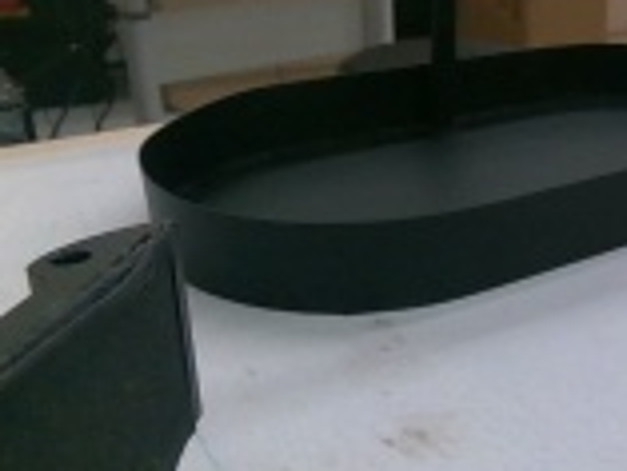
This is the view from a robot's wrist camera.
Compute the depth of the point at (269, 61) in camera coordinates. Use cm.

207.9 centimeters

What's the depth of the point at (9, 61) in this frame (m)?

2.764 meters

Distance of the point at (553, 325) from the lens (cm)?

25.3 centimeters

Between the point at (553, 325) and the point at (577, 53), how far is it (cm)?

23.3 centimeters

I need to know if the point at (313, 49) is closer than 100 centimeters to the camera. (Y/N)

N

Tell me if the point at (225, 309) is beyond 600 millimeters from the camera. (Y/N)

N

